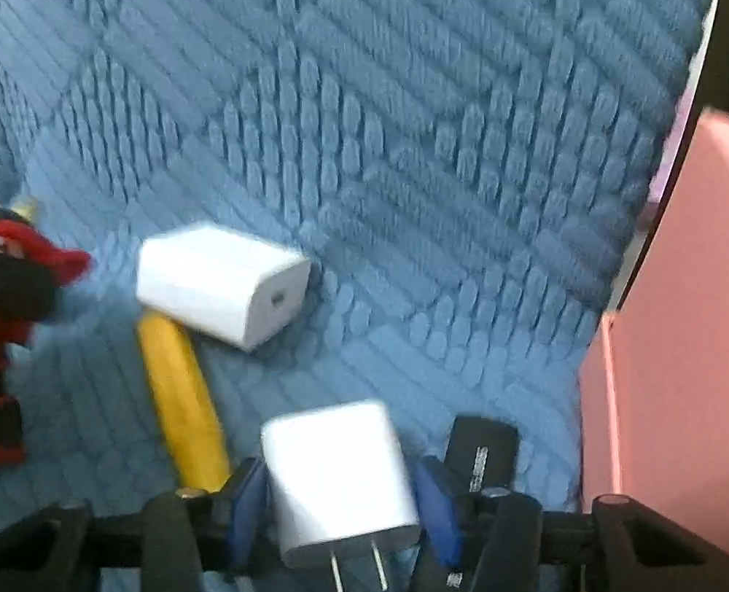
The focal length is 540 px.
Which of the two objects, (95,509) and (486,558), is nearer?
(486,558)

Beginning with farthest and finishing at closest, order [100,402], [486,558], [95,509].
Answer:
[100,402]
[95,509]
[486,558]

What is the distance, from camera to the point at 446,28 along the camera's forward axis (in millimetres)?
169

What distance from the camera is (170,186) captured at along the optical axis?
24.3 centimetres

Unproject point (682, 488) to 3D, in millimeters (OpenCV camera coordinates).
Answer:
(76, 43, 105)

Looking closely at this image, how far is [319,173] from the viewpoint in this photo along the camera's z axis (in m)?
0.221

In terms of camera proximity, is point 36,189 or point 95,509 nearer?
point 95,509

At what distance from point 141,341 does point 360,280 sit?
0.321 feet

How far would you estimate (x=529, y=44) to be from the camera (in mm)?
163

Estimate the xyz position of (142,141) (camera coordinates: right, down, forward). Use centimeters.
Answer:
(-10.3, -7.5, 23.2)

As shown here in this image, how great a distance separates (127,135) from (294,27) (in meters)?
0.102

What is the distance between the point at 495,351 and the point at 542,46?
12.2 centimetres

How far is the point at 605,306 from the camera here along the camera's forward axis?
0.218 metres

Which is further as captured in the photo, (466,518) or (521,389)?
(521,389)

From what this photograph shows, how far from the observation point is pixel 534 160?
19.1 cm

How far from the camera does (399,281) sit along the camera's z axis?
0.235 m

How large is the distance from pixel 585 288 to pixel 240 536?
6.95 inches

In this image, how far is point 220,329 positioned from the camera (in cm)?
20.1

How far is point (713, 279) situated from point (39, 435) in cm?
23.7

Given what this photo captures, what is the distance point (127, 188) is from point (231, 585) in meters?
0.195

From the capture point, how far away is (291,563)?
120mm

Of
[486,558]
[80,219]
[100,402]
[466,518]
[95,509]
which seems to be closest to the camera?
[486,558]

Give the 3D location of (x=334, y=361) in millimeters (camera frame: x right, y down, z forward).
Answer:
(-12, 27, 218)
